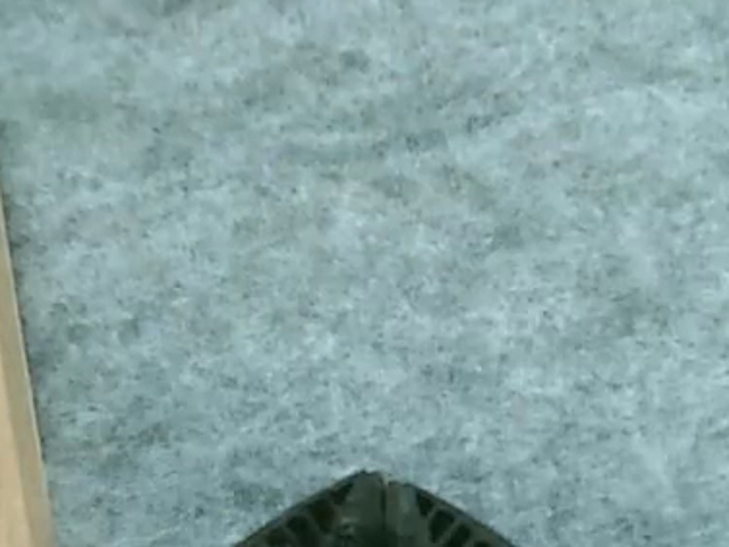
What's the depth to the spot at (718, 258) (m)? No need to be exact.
0.14 m
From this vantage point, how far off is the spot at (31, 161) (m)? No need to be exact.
0.16 m
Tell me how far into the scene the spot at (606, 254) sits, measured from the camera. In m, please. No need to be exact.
0.15 m
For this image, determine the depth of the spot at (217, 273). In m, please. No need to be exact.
0.16 m
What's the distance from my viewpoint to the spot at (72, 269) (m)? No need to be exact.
0.16 m
